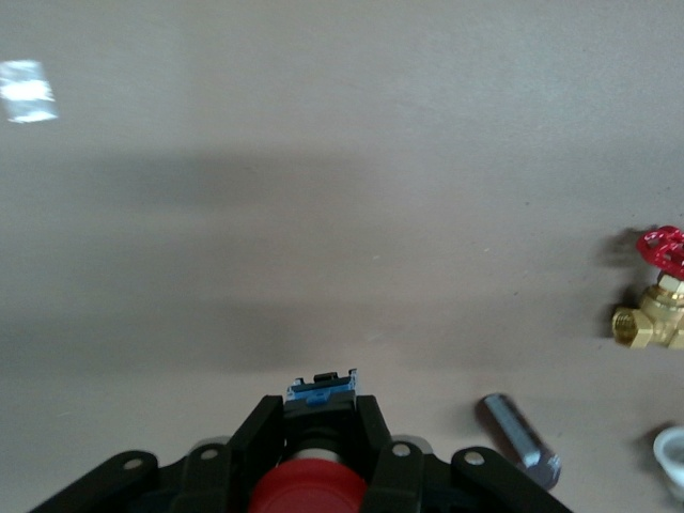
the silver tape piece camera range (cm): 23.0
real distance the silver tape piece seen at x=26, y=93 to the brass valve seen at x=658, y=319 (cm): 38.9
